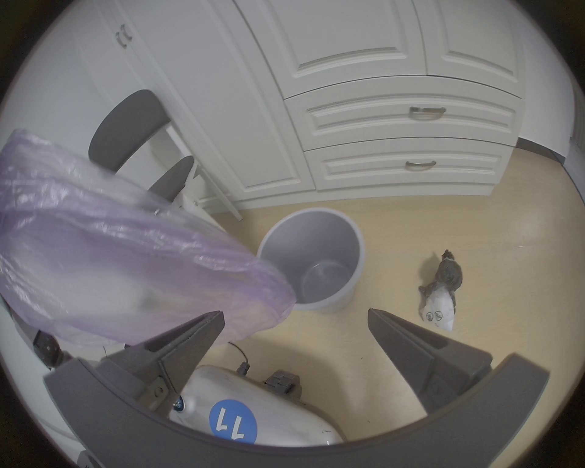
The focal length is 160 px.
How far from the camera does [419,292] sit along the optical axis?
370 mm

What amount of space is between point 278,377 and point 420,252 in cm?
55.0

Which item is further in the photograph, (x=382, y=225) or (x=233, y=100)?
(x=382, y=225)

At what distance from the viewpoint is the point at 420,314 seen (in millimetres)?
338

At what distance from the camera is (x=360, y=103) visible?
13.11 inches

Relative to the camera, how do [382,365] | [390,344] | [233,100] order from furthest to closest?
1. [233,100]
2. [382,365]
3. [390,344]

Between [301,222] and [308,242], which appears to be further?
[308,242]

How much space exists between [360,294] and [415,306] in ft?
0.549

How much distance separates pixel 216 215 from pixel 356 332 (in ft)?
3.321

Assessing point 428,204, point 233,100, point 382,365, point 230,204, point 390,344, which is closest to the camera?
point 390,344

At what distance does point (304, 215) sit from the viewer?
0.382 meters

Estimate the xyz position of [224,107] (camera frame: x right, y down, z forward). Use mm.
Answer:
(-225, -419, 407)

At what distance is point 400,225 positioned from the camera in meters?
0.507

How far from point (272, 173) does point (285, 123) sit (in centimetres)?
22.1

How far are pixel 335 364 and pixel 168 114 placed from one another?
1.038 meters

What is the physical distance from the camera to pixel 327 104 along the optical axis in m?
0.361

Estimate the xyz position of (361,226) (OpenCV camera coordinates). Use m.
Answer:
(0.261, -0.032, 0.569)

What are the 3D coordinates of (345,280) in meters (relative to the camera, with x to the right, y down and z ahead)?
(0.163, 0.141, 0.465)

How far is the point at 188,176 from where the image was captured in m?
0.369

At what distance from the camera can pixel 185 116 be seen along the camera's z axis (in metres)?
0.438

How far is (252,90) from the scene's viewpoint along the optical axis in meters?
0.356

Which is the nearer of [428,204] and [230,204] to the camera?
[428,204]

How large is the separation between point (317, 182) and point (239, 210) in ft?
1.710
